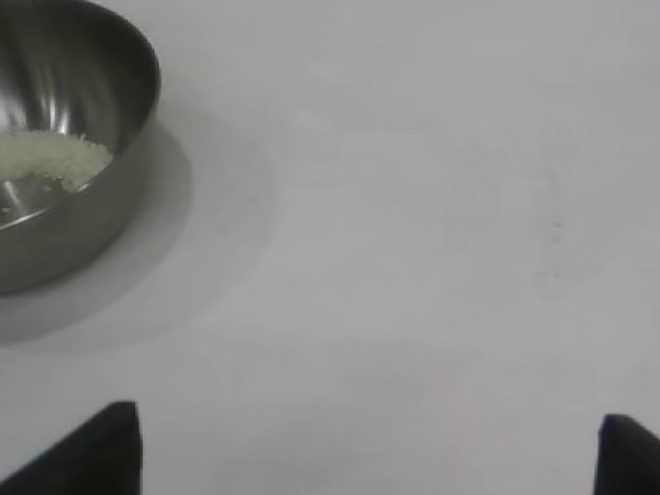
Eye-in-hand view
Question: Say how far the bowl near (x=18, y=131) is from the spot at pixel (x=378, y=199).
Answer: 22.8 centimeters

Question: How far into the scene is the spot at pixel (x=177, y=143), counting from the camera?
Answer: 51.0 centimeters

Question: Does the gap between the lens and the bowl near (x=18, y=131) exceed 20 centimeters? (yes/no)
Answer: yes

Question: Say how far the spot at pixel (x=576, y=474) is from the spot at pixel (x=611, y=11).
Answer: 40.0 centimeters

Question: What's the extra depth of the spot at pixel (x=378, y=199) beyond the spot at pixel (x=8, y=247)?
Answer: 11.4 centimeters

Question: what is distance of the spot at pixel (x=463, y=464) to the camera
Answer: 34.5 centimeters

Question: I'd like the distance from the camera to the spot at pixel (x=528, y=491).
Answer: 33.4 centimeters

Question: Would you say the spot at pixel (x=611, y=11) lies more than 30 centimeters from where the camera is? (yes/no)
Answer: yes

